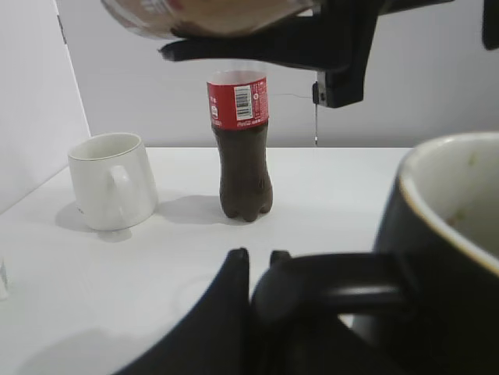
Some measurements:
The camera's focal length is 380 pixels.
What is the position of the cola bottle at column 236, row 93 expressed in the camera frame? Axes: x right, y down, z forward. Answer in millimetres.
(-13, -78, 371)
I need the 3D location of the handle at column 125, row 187 in the camera's coordinate frame (x right, y down, z forward). What is it in millimetres?
(-132, 14, 410)
Hey, could you tell me where the white mug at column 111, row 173 sits relative to the gripper camera? Give me x, y, z in millimetres, with the axes defined as x right, y down, z forward.
(-144, 0, 402)
